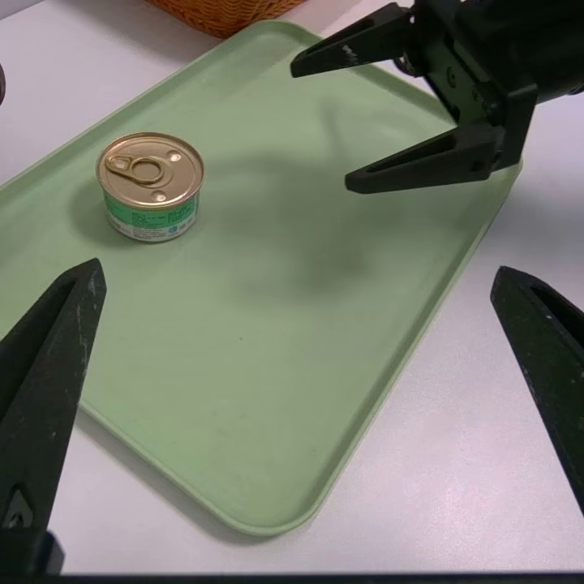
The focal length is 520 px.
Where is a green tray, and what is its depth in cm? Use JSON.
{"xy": [268, 311], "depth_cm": 32.3}
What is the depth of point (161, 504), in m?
0.257
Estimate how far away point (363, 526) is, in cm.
26.3
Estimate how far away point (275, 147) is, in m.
0.405
